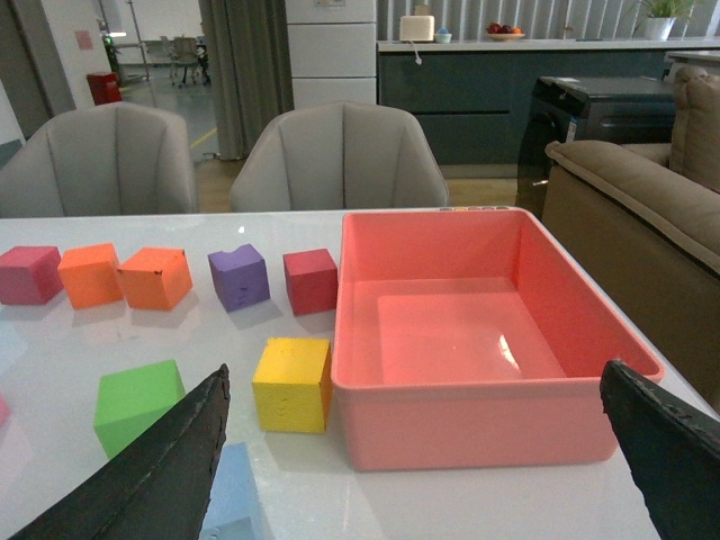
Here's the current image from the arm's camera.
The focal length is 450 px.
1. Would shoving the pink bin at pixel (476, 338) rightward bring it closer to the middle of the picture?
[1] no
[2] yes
1
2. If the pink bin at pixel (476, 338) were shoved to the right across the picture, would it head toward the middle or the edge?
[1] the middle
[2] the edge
2
